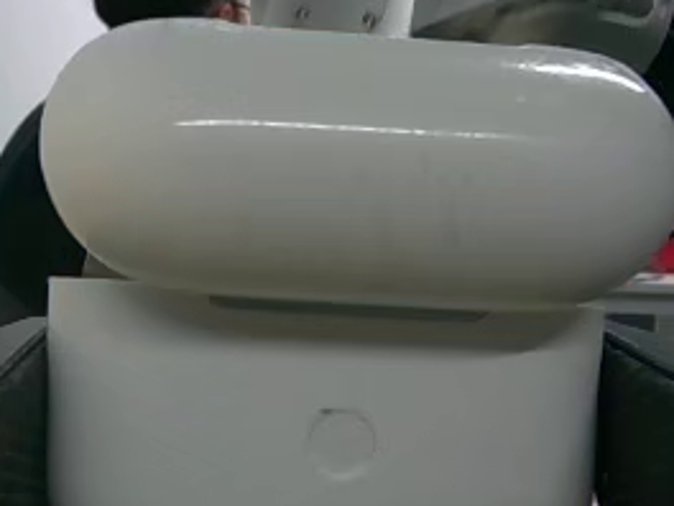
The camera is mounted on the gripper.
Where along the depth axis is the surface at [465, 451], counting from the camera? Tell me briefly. The surface at [465, 451] is at a depth of 89 mm.
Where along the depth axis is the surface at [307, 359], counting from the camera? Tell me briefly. The surface at [307, 359] is at a depth of 88 mm.
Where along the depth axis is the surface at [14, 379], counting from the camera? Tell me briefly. The surface at [14, 379] is at a depth of 82 mm.
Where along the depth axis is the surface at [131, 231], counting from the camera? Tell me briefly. The surface at [131, 231] is at a depth of 80 mm.
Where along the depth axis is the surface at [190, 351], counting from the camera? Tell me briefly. The surface at [190, 351] is at a depth of 87 mm.
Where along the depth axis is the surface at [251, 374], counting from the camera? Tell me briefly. The surface at [251, 374] is at a depth of 87 mm.
